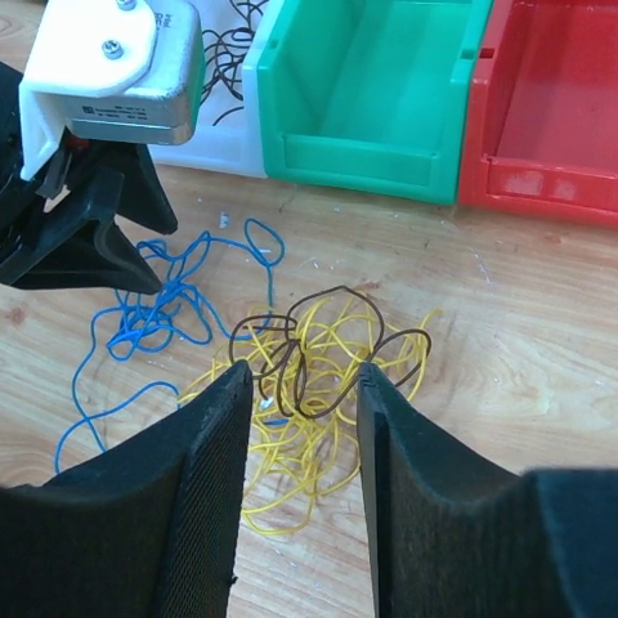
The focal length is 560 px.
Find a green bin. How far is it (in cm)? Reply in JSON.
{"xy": [366, 65], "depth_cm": 39.1}
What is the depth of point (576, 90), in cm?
34.1
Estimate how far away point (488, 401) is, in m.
0.296
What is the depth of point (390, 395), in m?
0.116
